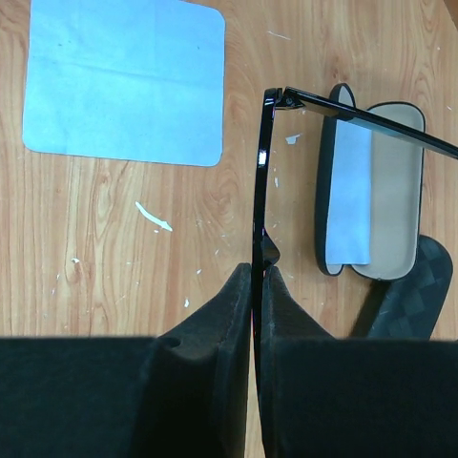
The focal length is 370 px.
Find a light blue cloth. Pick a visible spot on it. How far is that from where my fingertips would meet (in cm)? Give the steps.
Where the fingertips would meet: pixel (258, 275), depth: about 14.9 cm
Light blue cloth: pixel (126, 73), depth: about 28.3 cm
Ahead = object depth - fingertip depth = 28.3 - 14.9 = 13.4 cm
Right of the fingertips: about -10.8 cm
Down from the fingertips: about -13.7 cm
Distance = sqrt(ahead^2 + right^2 + down^2) = sqrt(13.4^2 + (-10.8)^2 + (-13.7)^2) = 22.0 cm
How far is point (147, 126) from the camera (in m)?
0.29
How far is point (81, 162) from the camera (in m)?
0.27
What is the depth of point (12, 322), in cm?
25.1
